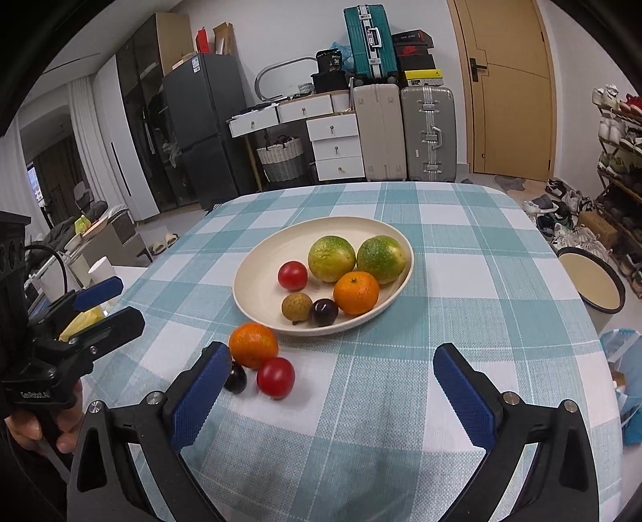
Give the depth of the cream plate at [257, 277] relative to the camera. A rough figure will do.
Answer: 30 cm
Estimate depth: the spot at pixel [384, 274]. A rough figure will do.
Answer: 23 cm
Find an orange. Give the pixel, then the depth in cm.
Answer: [356, 292], 22 cm
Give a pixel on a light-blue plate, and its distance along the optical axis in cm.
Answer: light-blue plate not visible
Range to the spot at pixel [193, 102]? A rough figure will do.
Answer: 149 cm
